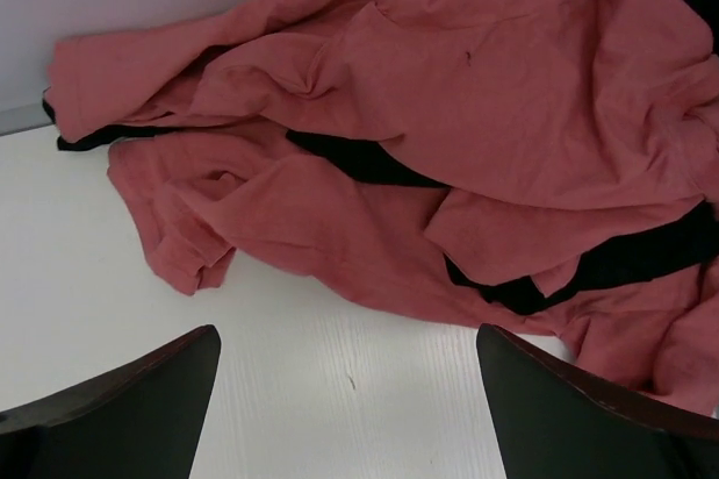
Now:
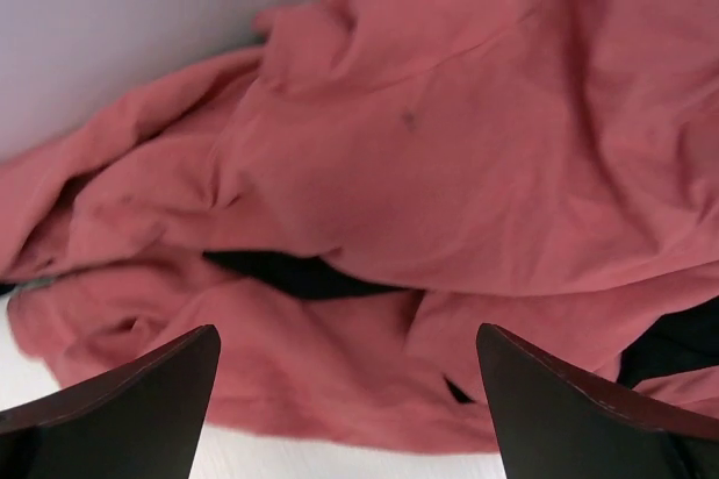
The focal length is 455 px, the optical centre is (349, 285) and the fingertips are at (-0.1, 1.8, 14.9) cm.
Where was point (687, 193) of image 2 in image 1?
[645, 145]
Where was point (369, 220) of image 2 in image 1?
[425, 124]
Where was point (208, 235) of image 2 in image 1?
[296, 118]
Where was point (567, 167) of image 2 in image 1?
[569, 116]
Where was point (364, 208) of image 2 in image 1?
[422, 115]
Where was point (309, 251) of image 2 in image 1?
[374, 142]
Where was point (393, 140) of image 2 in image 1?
[454, 70]
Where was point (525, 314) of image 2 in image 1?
[518, 218]
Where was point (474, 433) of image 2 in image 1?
[461, 309]
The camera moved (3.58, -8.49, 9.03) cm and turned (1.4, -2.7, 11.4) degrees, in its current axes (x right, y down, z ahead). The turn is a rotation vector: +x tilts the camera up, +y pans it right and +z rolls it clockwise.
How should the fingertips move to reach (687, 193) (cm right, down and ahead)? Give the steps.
Match in image 1: (645, 145)
Lens distortion: small
Corrected for the turn = (645, 145) rotated by (-1.4, 2.7, -11.4) degrees = (640, 94)
Disparity in y = 94 − 193 = -99 px
Pixels from centre = 94 − 285 = -191 px
Depth = (focal length × move down − pixels from centre × move ahead) ÷ disparity = (455 × (-8.49) − (-191) × 9.03) ÷ (-99) = (-3862.95 − (-1724.73)) ÷ (-99) = -2138.22 ÷ (-99) = 21.6 cm
Right of the camera ≈ 16.2 cm
Down from the camera ≈ -4.4 cm
Offset = (right, down, depth) − fingertips = (16.2, -4.4, 21.6) − (-0.1, 1.8, 14.9) = (16.3, -6.2, 6.7) cm
Would closing now pinch that exact spot? no
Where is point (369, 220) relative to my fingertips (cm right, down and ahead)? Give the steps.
Match in image 1: (425, 124)
Lens distortion: small
Corrected for the turn = (425, 124) rotated by (-1.4, 2.7, -11.4) degrees = (414, 121)
Disparity in y = 121 − 220 = -99 px
Pixels from centre = 121 − 285 = -164 px
Depth = (focal length × move down − pixels from centre × move ahead) ÷ disparity = (455 × (-8.49) − (-164) × 9.03) ÷ (-99) = (-3862.95 − (-1480.92)) ÷ (-99) = -2382.03 ÷ (-99) = 24.1 cm
Right of the camera = (x − centre x) × depth ÷ focal length = (369 − 349) × 24.1 ÷ 455 = 1.1 cm
Down from the camera = (y − centre y) × depth ÷ focal length = (220 − 285) × 24.1 ÷ 455 = -3.4 cm
Offset = (right, down, depth) − fingertips = (1.1, -3.4, 24.1) − (-0.1, 1.8, 14.9) = (1.2, -5.2, 9.2) cm
Would closing now pinch that exact spot? no
